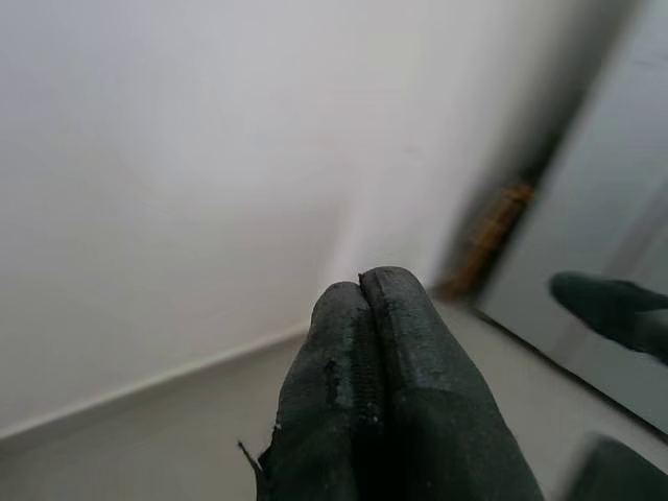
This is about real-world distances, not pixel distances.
The distance of the spot at pixel <169, 384> from the spot at pixel <82, 425> is about 17.3 centimeters.
For the spot at pixel <283, 144> versus the spot at pixel <169, 384>, closer to the camera is the spot at pixel <283, 144>.
The spot at pixel <97, 450> is at a depth of 82.6 centimeters.
The distance separating the spot at pixel <158, 467> and the spot at pixel <97, 450> is roughly 12.5 centimeters.
The distance between the lens and the spot at pixel <82, 425> is 84.3 centimeters.
From the viewpoint of this photo, the spot at pixel <304, 188> is 87.2 centimeters away.
